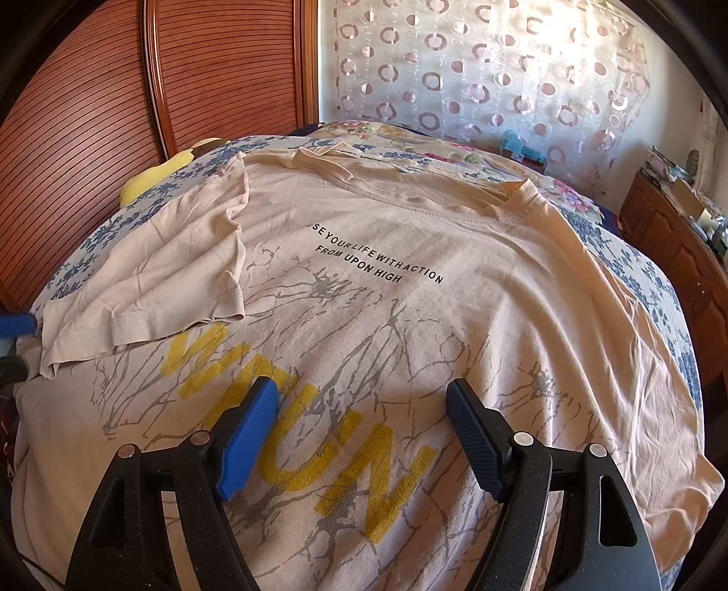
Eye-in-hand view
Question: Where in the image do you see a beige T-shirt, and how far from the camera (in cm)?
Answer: x=410, y=328, 14.7 centimeters

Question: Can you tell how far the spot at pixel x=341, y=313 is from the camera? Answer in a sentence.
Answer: The spot at pixel x=341, y=313 lies at roughly 15.3 centimeters from the camera.

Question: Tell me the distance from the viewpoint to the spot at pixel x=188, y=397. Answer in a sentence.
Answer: The spot at pixel x=188, y=397 lies at roughly 12.1 centimeters from the camera.

